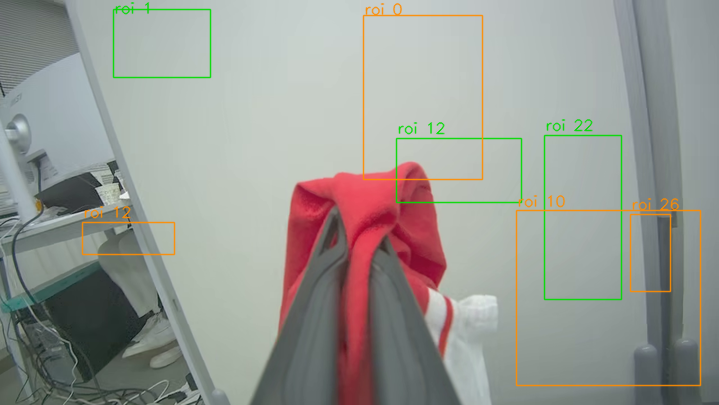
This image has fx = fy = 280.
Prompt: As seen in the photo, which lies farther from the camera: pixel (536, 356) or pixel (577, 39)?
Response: Pixel (536, 356)

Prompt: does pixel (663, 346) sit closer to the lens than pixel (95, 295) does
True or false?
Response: True

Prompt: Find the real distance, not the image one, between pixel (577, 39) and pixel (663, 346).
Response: Approximately 23.2 inches

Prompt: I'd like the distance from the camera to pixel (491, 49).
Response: Approximately 17.6 inches

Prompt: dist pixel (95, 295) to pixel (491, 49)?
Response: Approximately 77.8 inches

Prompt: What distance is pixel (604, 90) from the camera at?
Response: Approximately 16.9 inches

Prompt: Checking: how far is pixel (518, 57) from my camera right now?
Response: Approximately 17.4 inches

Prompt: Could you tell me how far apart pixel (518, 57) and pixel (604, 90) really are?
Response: Approximately 5.7 inches

